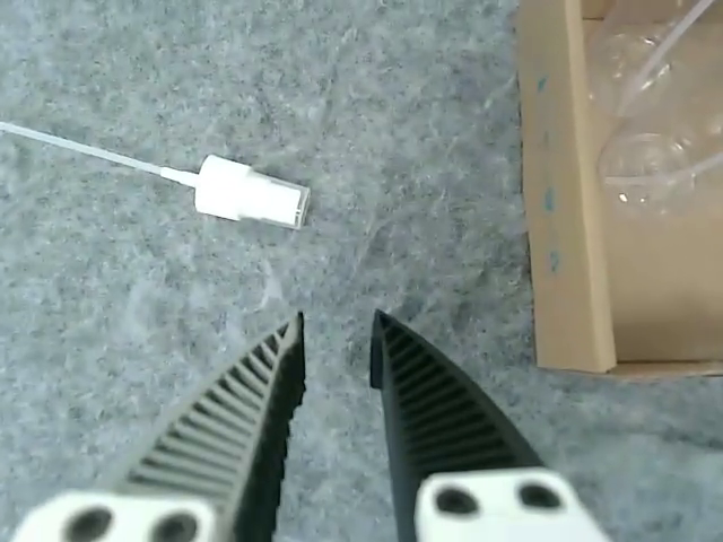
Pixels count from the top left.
> The point at (393, 237) to the point at (55, 154), how far (centimetres)?
Roughly 14.2 centimeters
> Give the depth of the point at (55, 154) relative to the camera. Report lengths in centimetres.
Roughly 20.9 centimeters
> Give the depth of the point at (273, 248) relative to the camera. Report lengths in centimetres.
Roughly 20.0 centimeters
> Calculate the distance from the point at (153, 294) to the point at (273, 248). Report lengths in centimetres.
Roughly 5.0 centimeters
> Distance, the point at (498, 102) to the point at (19, 359) (centimetres)?
Roughly 21.4 centimeters
> At what distance from the camera does the point at (394, 153) appear (centimetres)?
Roughly 20.5 centimeters
> How far from the camera would you say the point at (19, 359) is (centimetres)?
Roughly 19.7 centimeters
> Please tell me the depth of the point at (498, 102) as seen from the camera. Report lengths in centimetres.
Roughly 20.7 centimeters
